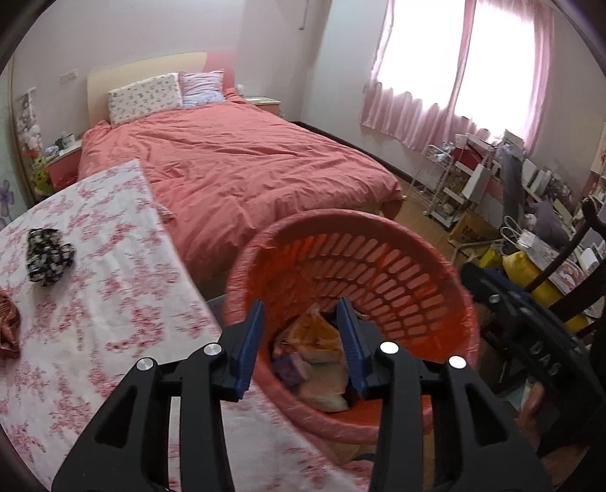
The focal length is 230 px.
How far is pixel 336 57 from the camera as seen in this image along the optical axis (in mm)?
2140

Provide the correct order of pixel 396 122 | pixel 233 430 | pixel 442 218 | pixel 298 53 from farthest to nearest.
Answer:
pixel 298 53 > pixel 396 122 > pixel 442 218 > pixel 233 430

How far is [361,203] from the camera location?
0.962m

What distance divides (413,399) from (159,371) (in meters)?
0.085

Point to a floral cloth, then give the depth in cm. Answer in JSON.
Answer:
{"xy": [114, 284], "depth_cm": 16.7}

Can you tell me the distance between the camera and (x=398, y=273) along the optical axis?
0.337 meters

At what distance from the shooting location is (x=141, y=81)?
49.41 inches

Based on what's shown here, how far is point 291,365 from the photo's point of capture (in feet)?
1.138

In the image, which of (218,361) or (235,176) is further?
(235,176)

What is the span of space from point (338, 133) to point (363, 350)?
9.875ft

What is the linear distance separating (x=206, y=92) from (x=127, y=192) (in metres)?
2.088

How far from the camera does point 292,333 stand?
0.389 meters

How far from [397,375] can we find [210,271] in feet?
2.015

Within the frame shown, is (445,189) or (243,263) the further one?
(445,189)

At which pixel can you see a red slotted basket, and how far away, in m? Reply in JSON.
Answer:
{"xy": [398, 273], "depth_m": 0.337}

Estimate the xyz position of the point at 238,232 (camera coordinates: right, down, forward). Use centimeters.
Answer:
(-17.7, -4.1, 63.8)

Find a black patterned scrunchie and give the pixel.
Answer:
[47,257]

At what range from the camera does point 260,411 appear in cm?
12.6

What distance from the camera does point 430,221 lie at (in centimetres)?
176.9

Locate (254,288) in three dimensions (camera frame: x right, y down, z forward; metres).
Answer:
(-0.049, 0.043, 0.238)
